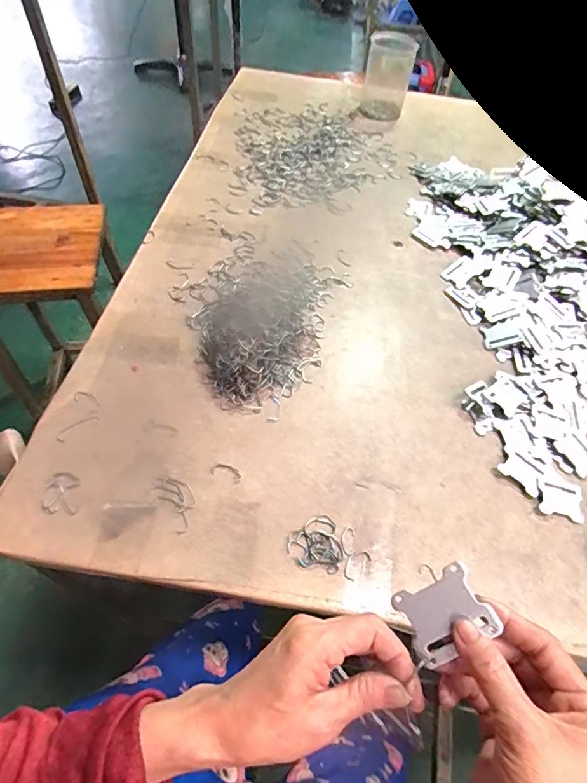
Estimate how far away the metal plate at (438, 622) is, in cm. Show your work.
Edges: (412, 649), (493, 608)
Real size ≈ 5.4 cm
Size in the image = √((493 - 412)² + (649 - 608)²) = 91 px
Focal length ≈ 440 px
Depth = focal length × real size / size in the image = 440 × 5.4 / 91 = 26.1 cm
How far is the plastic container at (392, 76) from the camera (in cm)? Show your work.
Edges: (396, 31), (380, 121)
Real size ≈ 20.1 cm
Size in the image = √((396 - 380)² + (121 - 31)²) = 91 px
Depth = focal length × real size / size in the image = 440 × 20.1 / 91 = 97.2 cm
